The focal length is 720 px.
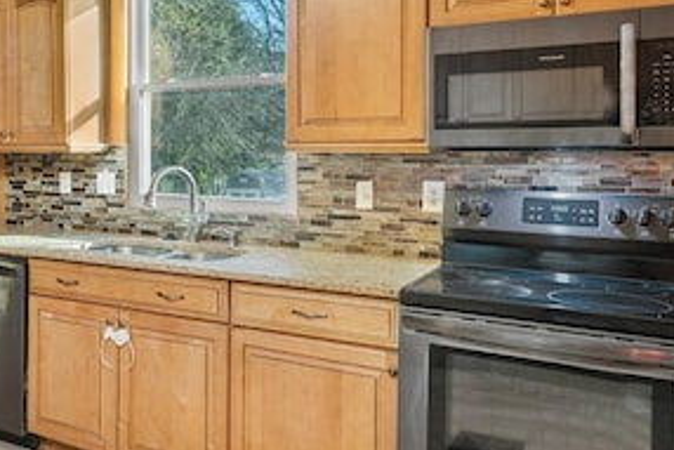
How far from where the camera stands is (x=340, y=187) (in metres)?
2.99

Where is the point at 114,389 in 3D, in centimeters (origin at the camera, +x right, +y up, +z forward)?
(-87, -64, 277)

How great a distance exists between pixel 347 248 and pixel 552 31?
3.70 ft

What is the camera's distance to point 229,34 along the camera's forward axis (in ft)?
10.7

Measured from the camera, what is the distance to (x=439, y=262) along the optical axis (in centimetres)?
279

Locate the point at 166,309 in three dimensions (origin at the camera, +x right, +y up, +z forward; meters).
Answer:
(-0.63, -0.31, 2.63)

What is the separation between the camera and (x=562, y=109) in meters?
2.35

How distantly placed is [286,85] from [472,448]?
1.44 meters

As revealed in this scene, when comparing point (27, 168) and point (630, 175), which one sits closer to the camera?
point (630, 175)

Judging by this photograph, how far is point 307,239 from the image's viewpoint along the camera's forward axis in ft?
10.1

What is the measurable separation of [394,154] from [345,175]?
0.75 ft

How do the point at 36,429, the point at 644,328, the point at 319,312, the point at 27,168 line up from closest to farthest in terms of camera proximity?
the point at 644,328 → the point at 319,312 → the point at 36,429 → the point at 27,168

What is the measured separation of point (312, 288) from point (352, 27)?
0.93 meters

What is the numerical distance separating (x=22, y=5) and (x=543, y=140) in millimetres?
2363

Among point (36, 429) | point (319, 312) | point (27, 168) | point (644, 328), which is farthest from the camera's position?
point (27, 168)

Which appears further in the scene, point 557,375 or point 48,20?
point 48,20

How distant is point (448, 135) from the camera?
247 cm

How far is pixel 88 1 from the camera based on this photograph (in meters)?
3.24

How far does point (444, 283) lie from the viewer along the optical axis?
236cm

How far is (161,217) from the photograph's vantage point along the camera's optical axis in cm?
338

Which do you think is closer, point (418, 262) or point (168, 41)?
point (418, 262)

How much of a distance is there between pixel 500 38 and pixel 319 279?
3.11ft

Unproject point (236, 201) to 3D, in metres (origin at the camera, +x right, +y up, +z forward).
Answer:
(-0.46, 0.11, 3.23)
